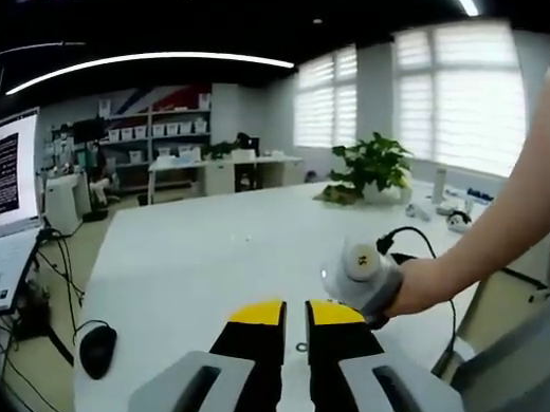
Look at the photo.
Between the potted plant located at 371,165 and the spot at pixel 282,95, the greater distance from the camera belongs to the spot at pixel 282,95.
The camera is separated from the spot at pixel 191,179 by 483.6 cm.
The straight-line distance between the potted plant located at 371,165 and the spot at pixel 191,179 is 455.7 cm.
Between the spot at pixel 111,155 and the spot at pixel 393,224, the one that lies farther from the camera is the spot at pixel 111,155.
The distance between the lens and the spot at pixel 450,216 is 74.7 cm.
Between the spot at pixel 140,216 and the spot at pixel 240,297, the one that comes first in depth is the spot at pixel 240,297.
